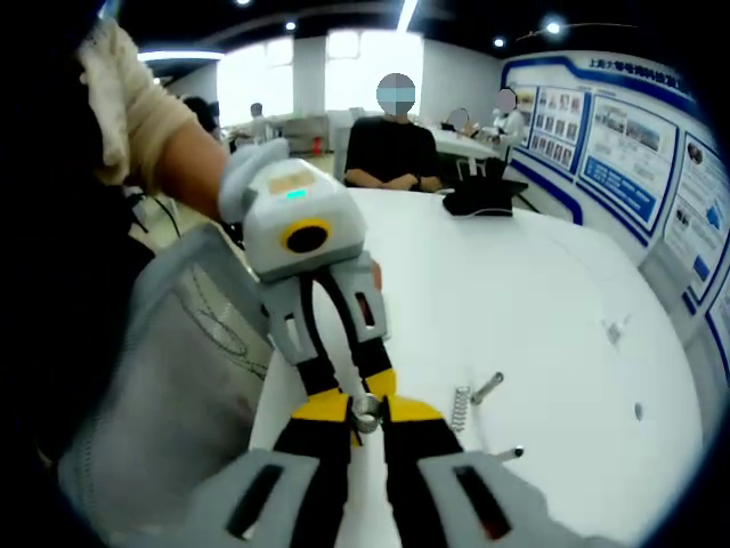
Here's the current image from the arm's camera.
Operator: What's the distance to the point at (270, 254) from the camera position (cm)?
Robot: Roughly 12.5 centimetres.
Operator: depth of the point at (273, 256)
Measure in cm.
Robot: It's about 12.8 centimetres away.
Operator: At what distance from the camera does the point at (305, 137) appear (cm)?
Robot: The depth is 382.6 centimetres.
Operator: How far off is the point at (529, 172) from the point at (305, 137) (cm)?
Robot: Best guess: 393.2 centimetres.
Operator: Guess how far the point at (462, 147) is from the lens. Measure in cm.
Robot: About 167.5 centimetres.
